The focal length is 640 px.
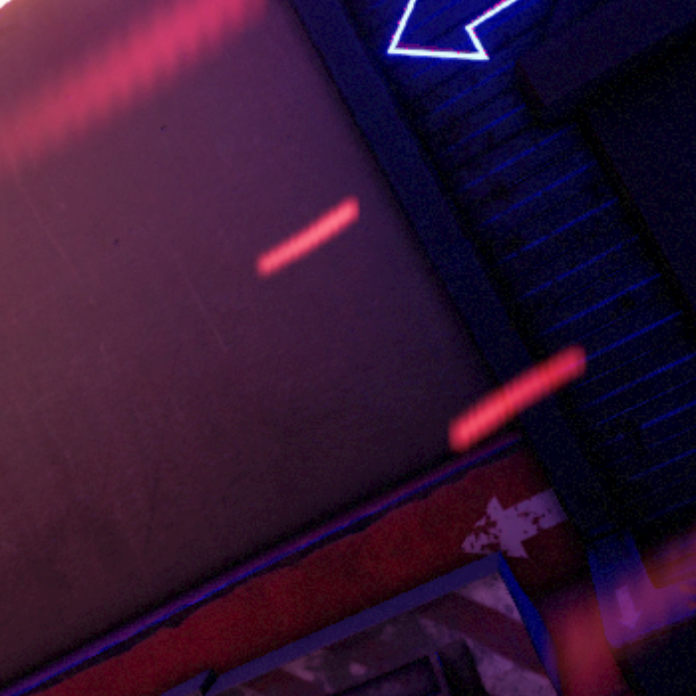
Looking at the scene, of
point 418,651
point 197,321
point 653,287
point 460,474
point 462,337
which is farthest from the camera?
point 197,321

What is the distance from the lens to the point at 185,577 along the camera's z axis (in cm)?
692

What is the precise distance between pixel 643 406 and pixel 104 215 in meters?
5.59

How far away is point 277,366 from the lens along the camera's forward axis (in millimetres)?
6554

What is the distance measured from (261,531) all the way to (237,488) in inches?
20.1

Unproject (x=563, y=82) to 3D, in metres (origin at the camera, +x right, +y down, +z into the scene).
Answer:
(1.60, -1.97, 4.46)

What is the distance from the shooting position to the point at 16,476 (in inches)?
280

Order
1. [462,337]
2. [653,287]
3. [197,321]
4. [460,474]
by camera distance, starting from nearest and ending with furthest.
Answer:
[653,287] → [460,474] → [462,337] → [197,321]

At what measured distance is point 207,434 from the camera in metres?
6.80

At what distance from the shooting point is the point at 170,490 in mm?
6894

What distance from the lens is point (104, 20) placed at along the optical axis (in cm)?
658

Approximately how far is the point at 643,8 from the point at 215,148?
411 cm

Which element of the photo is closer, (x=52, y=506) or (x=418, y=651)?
(x=418, y=651)

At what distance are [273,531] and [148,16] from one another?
5.43m

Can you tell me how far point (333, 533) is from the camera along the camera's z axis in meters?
6.01

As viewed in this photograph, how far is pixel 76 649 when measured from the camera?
7.13 metres

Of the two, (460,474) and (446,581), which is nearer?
(446,581)

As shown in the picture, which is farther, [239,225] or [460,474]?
[239,225]

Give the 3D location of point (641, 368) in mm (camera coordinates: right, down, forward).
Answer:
(2466, 166, 5169)

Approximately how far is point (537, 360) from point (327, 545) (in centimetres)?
258

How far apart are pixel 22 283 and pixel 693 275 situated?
21.3 feet

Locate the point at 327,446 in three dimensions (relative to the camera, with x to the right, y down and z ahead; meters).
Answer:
(-0.19, 0.97, 6.52)

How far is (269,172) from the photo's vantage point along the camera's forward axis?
6363mm
